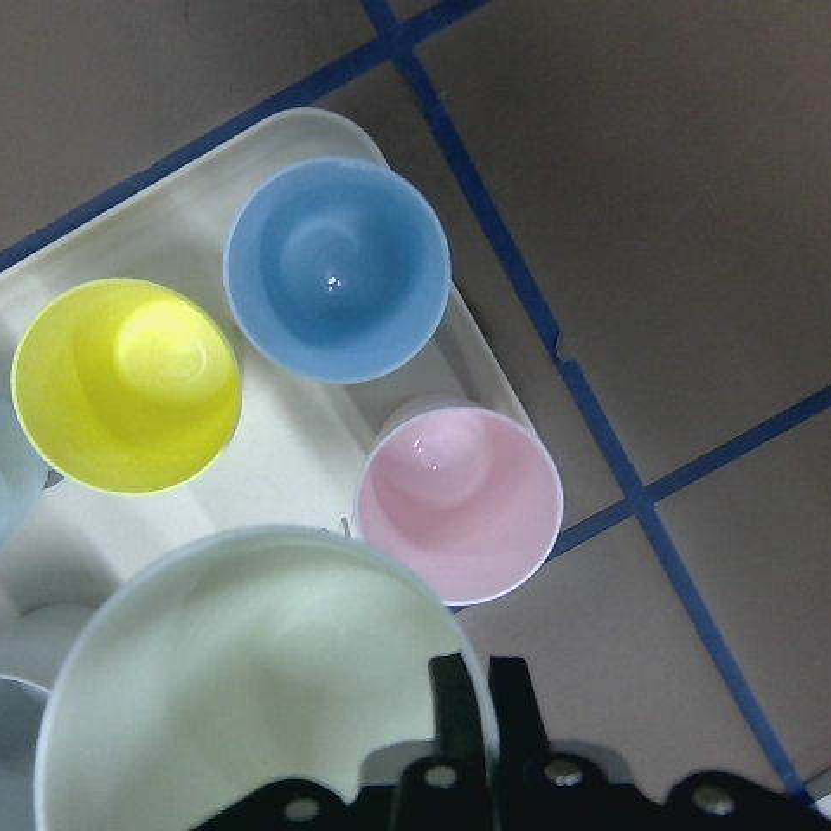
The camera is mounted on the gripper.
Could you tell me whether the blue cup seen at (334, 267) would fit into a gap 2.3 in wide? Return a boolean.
false
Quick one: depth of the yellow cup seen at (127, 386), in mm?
349
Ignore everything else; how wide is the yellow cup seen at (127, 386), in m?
0.076
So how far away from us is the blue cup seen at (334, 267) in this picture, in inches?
13.8
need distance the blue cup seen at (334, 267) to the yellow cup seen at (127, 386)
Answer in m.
0.104
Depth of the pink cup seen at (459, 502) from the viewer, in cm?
36.3
